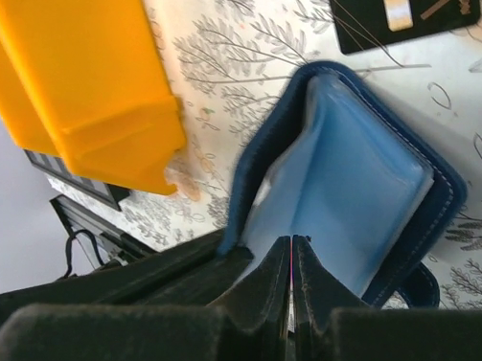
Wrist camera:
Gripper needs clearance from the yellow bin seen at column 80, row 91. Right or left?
right

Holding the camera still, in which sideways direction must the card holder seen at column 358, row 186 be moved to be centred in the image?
left

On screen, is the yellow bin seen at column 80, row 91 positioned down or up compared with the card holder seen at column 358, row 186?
up

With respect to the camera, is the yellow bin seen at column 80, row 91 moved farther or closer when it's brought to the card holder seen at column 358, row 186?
closer

